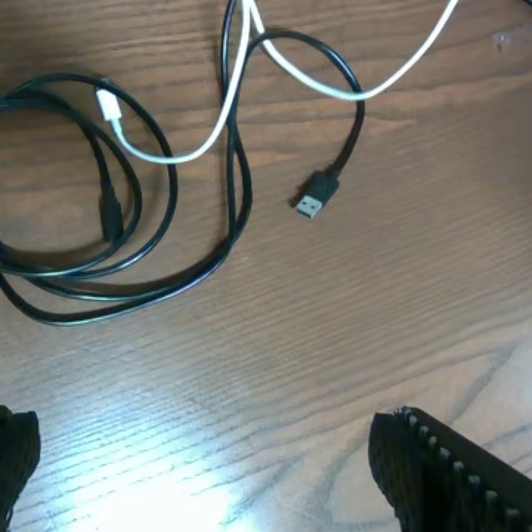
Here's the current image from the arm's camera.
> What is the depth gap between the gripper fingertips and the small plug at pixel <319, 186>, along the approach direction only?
0.228m.
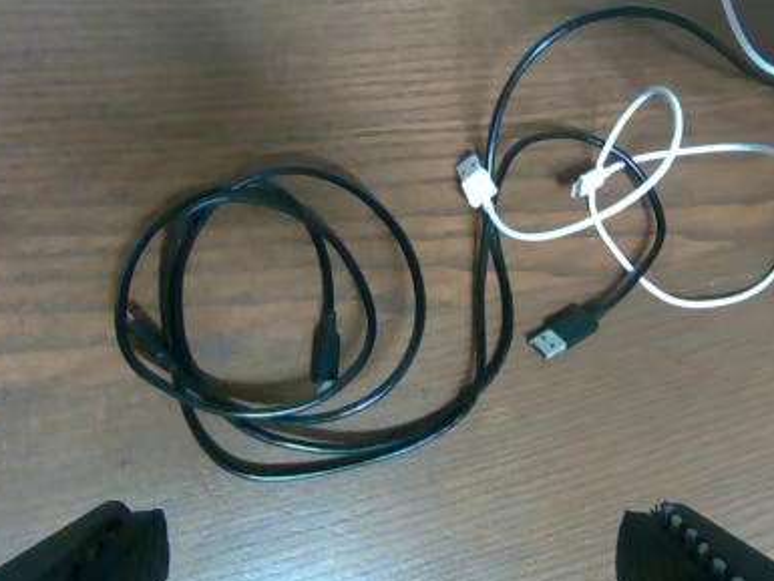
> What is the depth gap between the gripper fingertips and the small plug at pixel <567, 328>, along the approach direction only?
0.213m.
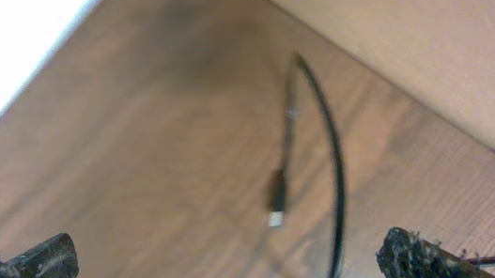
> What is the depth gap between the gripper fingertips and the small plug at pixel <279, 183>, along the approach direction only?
0.170m.
